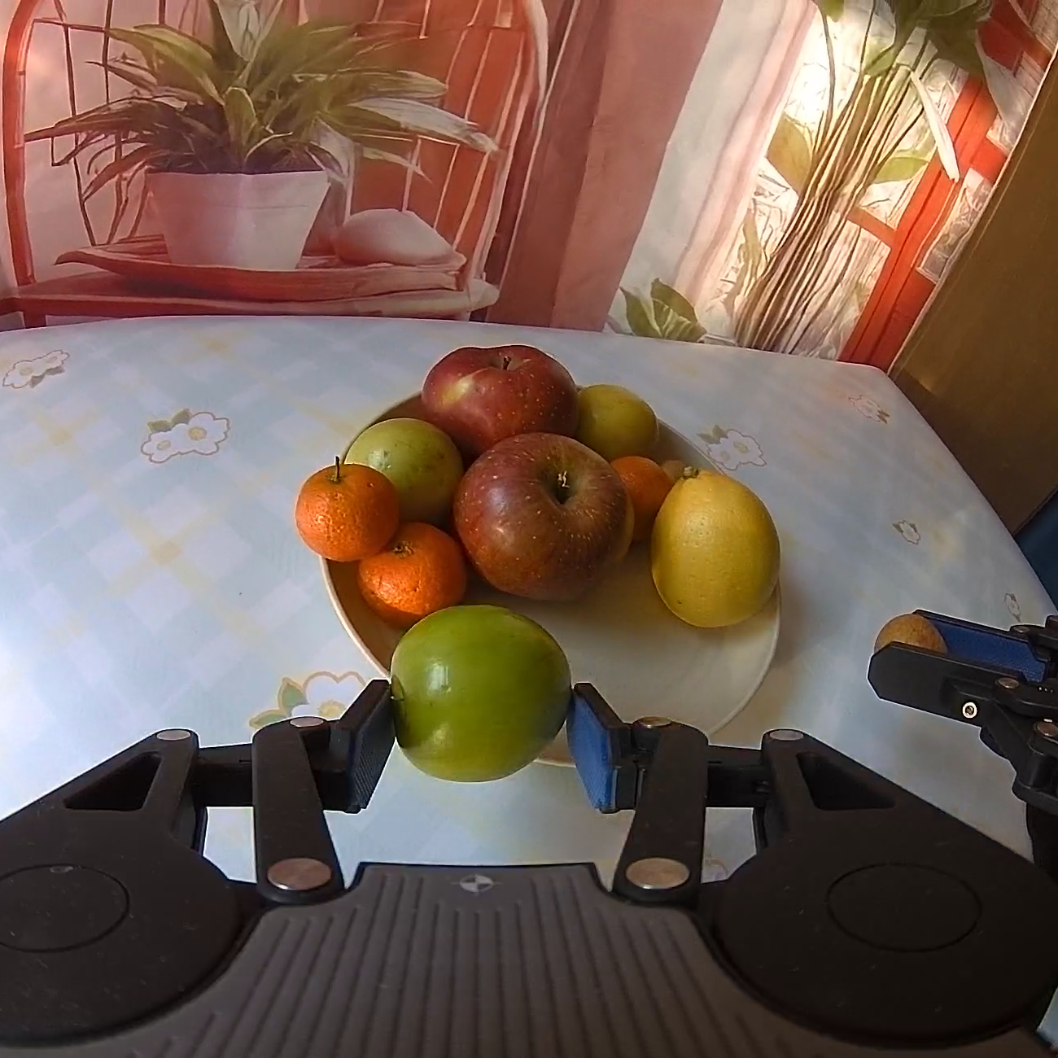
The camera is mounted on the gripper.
Would the lens need a shorter focus distance for the green apple at column 478, row 677 than for the big lemon at column 714, row 541?
Yes.
If depth is the z coordinate along the optical axis, pointing away from the lens, is the depth of the big lemon at column 714, row 541 lower than that of the green apple at column 478, row 677?
No.
